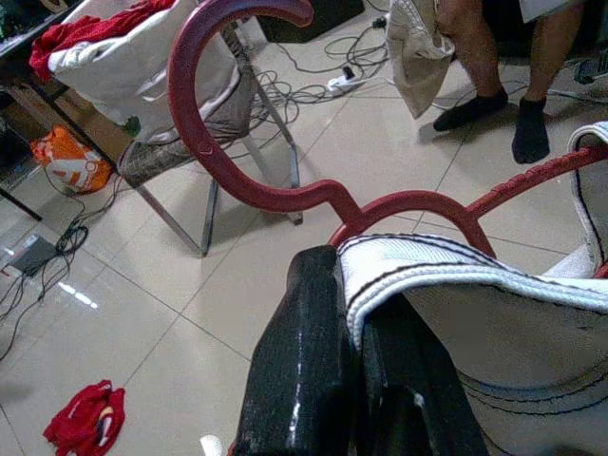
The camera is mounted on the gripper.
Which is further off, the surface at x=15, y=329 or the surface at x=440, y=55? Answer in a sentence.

The surface at x=15, y=329 is more distant.

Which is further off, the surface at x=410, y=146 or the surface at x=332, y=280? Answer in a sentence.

The surface at x=410, y=146 is more distant.

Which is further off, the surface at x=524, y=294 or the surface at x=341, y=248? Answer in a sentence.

The surface at x=341, y=248 is more distant.

